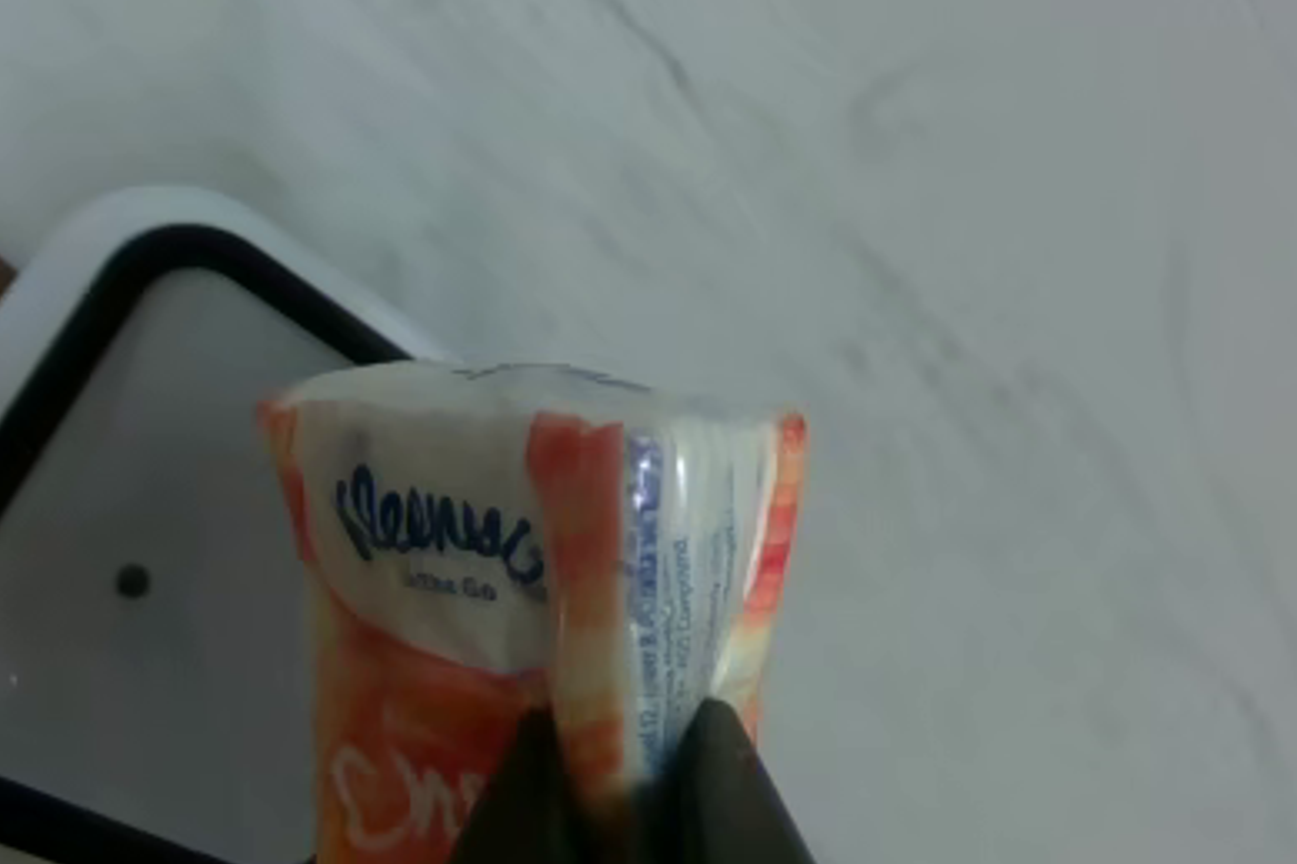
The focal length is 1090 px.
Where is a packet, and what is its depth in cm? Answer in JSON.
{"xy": [545, 512], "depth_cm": 8.6}
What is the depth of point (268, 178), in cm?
20.0
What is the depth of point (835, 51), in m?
0.168
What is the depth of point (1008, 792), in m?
0.297
